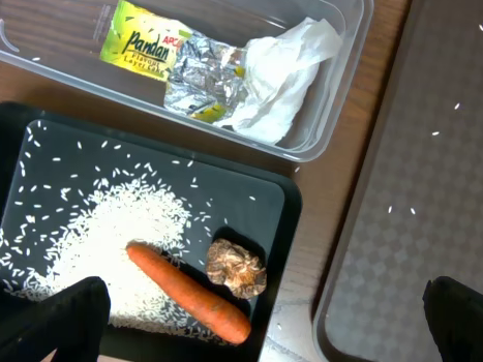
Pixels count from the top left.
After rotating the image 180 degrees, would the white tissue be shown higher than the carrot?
no
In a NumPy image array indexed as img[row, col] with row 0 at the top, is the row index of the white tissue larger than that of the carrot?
no
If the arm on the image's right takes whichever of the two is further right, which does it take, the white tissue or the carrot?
the white tissue
